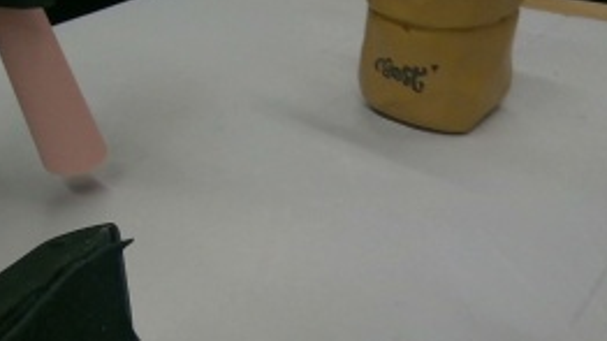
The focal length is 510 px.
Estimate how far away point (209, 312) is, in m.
0.19
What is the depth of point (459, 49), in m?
0.24
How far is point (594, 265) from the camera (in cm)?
19.4
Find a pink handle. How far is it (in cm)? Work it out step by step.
Position in the image: (42, 89)
Endpoints: (16, 99), (72, 76)
Apparent size = sqrt((72 - 16)^2 + (99 - 76)^2) = 61 px
Real size ≈ 2.6 cm
Distance from the camera = focal length * real size / apparent size = 510 * 2.6 / 61 = 21.7 cm
